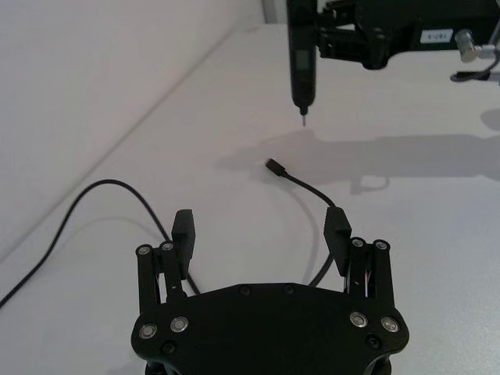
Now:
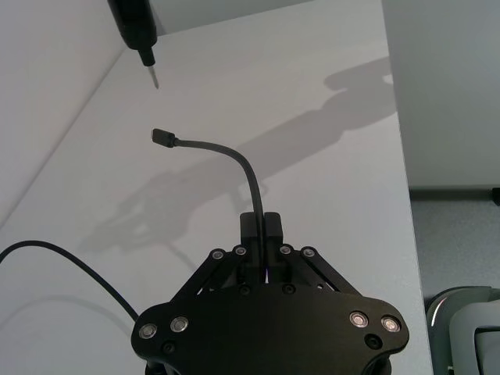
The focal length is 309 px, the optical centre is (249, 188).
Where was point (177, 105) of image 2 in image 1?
[278, 97]
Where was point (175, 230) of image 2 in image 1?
[252, 227]
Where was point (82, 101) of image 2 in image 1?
[187, 73]
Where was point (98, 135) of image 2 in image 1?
[195, 109]
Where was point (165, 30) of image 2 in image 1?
[279, 17]
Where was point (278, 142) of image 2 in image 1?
[379, 165]
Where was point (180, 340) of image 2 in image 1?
on the gripper
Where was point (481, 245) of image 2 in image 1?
out of view
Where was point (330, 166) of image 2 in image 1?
[433, 208]
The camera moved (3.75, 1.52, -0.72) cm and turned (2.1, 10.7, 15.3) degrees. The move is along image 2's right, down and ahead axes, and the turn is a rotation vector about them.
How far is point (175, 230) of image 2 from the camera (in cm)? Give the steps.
In image 1: (252, 227)
Lens distortion: small
Corrected for the turn = (252, 227) rotated by (-2.1, -10.7, -15.3) degrees = (206, 245)
Shift in x = 206 − 175 = 31 px
Pixels from centre = 206 − 249 = -43 px
Depth = (focal length × move right − pixels from centre × move ahead) ÷ shift = (309 × 3.75 − (-43) × (-0.72)) ÷ 31 = (1158.75 − 30.96) ÷ 31 = 1127.79 ÷ 31 = 36.4 cm
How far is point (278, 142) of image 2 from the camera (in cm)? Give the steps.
In image 1: (379, 165)
Lens distortion: small
Corrected for the turn = (379, 165) rotated by (-2.1, -10.7, -15.3) degrees = (307, 153)
Shift in x = 307 − 278 = 29 px
Pixels from centre = 307 − 249 = 58 px
Depth = (focal length × move right − pixels from centre × move ahead) ÷ shift = (309 × 3.75 − 58 × (-0.72)) ÷ 29 = (1158.75 − (-41.76)) ÷ 29 = 1200.51 ÷ 29 = 41.4 cm
